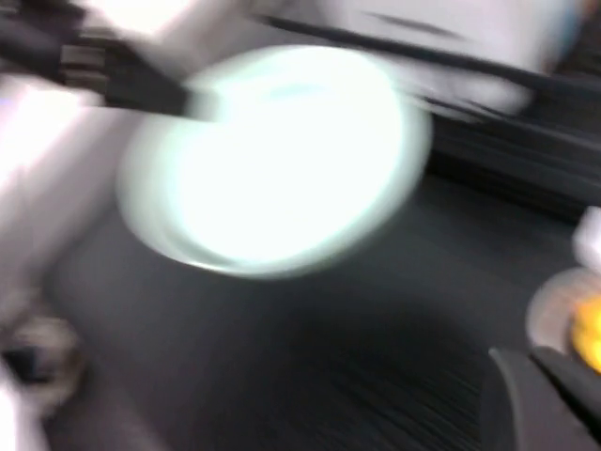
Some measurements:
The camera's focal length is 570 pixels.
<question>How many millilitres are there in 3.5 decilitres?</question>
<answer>There are 350 millilitres in 3.5 decilitres.</answer>
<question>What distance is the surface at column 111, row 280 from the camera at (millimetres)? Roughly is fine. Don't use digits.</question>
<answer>six hundred eighteen millimetres</answer>
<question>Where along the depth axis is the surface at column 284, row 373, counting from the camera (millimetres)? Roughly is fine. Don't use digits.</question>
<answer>four hundred seventy-five millimetres</answer>
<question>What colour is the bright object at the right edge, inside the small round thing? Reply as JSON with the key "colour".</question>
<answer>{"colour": "yellow"}</answer>
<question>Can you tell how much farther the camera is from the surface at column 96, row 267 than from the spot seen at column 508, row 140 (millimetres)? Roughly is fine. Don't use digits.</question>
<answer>one hundred twenty-nine millimetres</answer>
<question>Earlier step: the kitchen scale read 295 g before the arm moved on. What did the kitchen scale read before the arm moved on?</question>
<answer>The kitchen scale read 295 g.</answer>
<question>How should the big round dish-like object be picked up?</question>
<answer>Gently by the rim, keeping it level</answer>
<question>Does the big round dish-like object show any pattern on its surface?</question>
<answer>No, it looks plain</answer>
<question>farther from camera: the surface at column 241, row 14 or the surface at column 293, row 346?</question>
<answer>the surface at column 241, row 14</answer>
